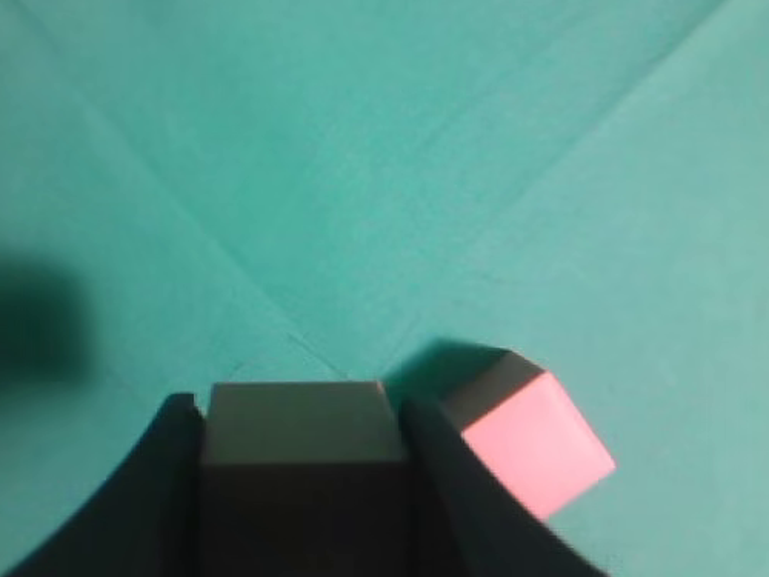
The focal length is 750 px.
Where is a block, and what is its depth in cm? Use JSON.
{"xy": [305, 470], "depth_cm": 10.1}
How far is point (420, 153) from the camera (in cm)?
21.7
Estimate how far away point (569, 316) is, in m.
0.219
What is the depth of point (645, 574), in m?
0.223
